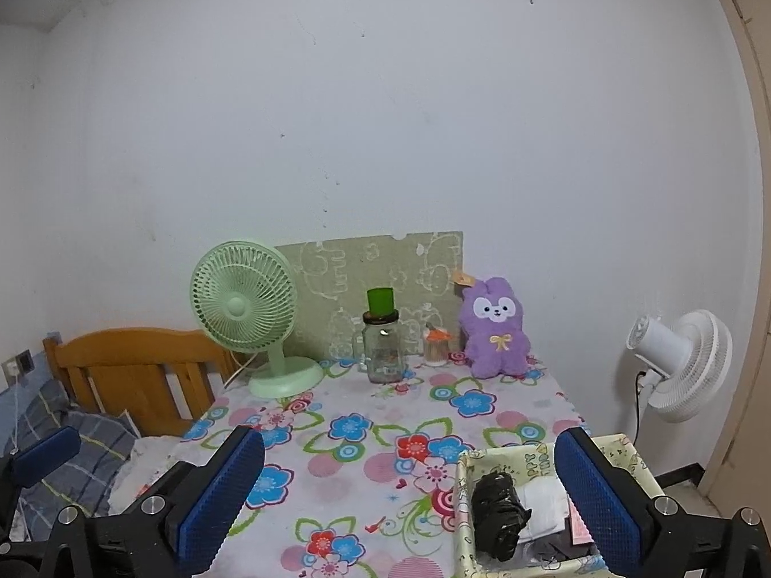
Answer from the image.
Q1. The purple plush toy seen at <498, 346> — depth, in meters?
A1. The depth of the purple plush toy seen at <498, 346> is 0.686 m.

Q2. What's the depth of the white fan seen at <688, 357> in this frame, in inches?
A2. The white fan seen at <688, 357> is at a depth of 24.7 in.

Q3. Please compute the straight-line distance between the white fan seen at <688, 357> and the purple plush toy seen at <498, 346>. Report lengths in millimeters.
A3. distance from the white fan seen at <688, 357> to the purple plush toy seen at <498, 346> is roughly 481 mm

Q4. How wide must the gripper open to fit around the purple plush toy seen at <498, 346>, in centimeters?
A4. The real width of the purple plush toy seen at <498, 346> is roughly 12.2 cm.

